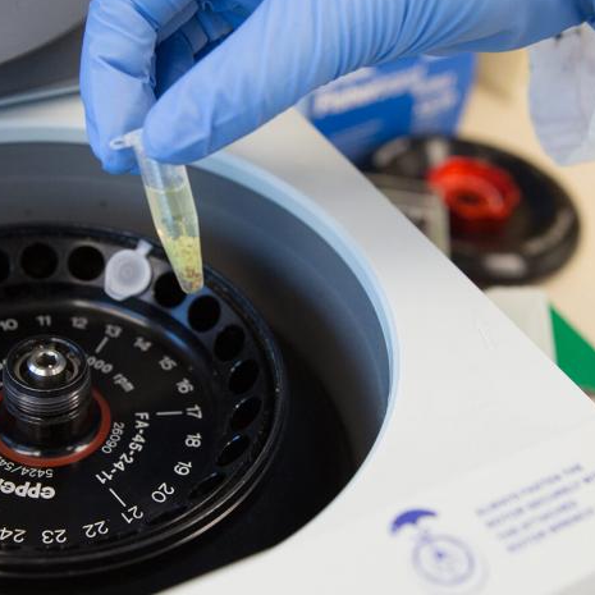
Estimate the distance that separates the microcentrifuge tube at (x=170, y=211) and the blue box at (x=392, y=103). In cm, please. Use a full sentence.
The microcentrifuge tube at (x=170, y=211) and the blue box at (x=392, y=103) sit about 22.8 centimetres from each other.
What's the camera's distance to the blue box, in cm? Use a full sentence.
The camera sees the blue box at a depth of 60.7 centimetres.
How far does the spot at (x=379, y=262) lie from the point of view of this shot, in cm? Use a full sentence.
The estimated depth of the spot at (x=379, y=262) from the camera is 39.2 centimetres.
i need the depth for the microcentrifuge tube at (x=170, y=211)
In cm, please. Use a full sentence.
Seen from the camera, the microcentrifuge tube at (x=170, y=211) lies at a depth of 39.8 centimetres.
